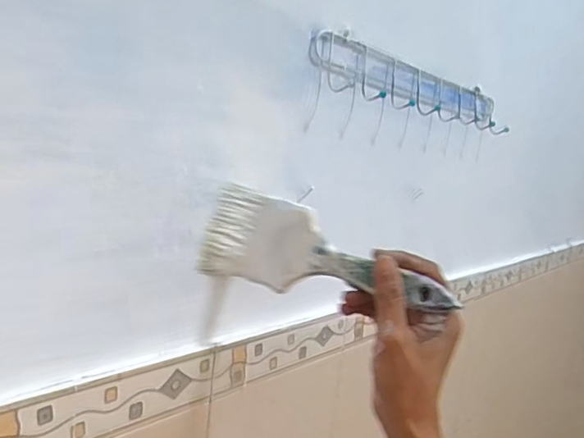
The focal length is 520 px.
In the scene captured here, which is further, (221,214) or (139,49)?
(221,214)

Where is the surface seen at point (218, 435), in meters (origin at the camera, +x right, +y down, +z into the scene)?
(-0.065, 0.192, 0.462)

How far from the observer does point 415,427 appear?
0.354m

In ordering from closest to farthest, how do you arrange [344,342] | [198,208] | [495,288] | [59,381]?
[59,381]
[198,208]
[344,342]
[495,288]

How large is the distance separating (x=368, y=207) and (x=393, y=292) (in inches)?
10.86

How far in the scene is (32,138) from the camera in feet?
1.030

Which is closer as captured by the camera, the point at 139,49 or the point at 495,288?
the point at 139,49

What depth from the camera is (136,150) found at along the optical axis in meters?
0.366

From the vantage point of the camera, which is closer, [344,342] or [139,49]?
[139,49]

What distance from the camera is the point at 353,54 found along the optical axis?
20.86 inches

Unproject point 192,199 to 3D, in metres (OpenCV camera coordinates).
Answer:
(-0.079, -0.015, 0.412)

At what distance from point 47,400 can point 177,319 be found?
0.111 m

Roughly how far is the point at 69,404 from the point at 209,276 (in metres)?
0.140

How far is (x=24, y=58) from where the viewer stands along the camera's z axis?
302 millimetres

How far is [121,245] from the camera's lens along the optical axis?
37.2cm

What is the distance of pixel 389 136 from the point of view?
613mm

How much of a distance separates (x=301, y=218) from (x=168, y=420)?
19.3 cm

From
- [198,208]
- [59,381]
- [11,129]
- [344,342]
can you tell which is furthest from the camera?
[344,342]

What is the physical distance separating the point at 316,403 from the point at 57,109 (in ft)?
1.371

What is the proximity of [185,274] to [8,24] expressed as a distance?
212mm

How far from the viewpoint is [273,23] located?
444 millimetres

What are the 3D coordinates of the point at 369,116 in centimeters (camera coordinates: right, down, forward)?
(8.5, -11.2, 57.1)

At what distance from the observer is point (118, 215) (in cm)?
36.7
